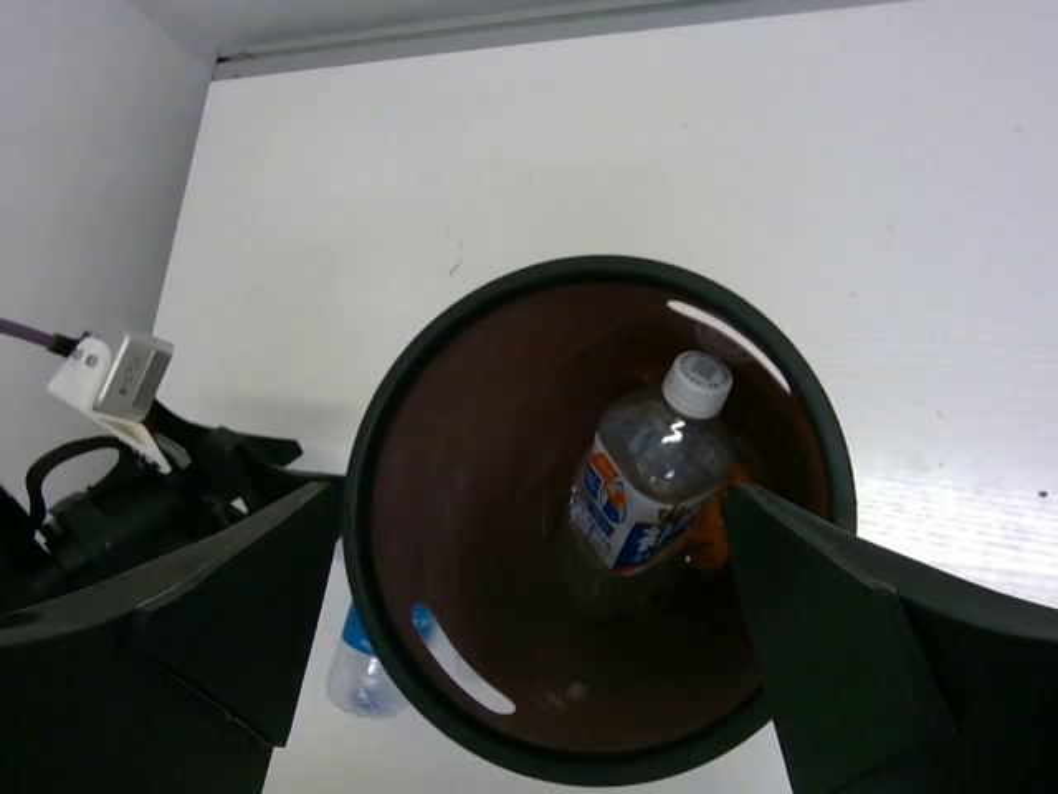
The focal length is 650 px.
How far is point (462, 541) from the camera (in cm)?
33.2
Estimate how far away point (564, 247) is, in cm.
53.3
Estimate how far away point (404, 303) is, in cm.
57.8
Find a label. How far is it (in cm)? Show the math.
Location: (630, 528)
Edge pixels: (578, 489), (675, 539)
Span in pixels = sqrt((675 - 578)^2 + (539 - 489)^2) = 109 px
Real span ≈ 6.0 cm
Distance from the camera = focal length * real span / span in pixels = 650 * 6.0 / 109 = 35.8 cm
